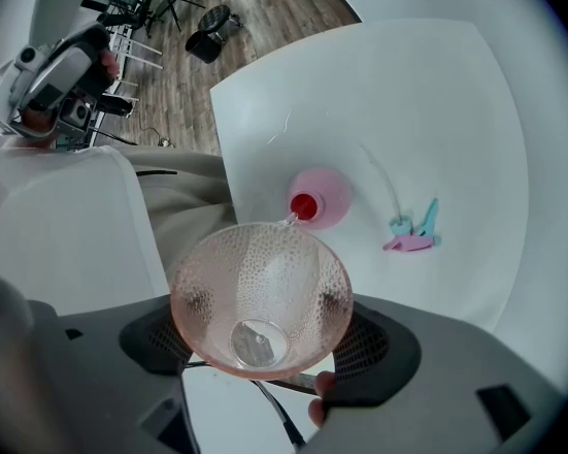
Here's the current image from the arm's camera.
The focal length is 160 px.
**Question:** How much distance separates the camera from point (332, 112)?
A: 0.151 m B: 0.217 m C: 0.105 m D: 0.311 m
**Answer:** B

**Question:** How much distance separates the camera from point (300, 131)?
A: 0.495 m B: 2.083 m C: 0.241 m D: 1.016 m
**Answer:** C

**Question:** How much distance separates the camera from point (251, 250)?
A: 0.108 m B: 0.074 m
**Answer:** B

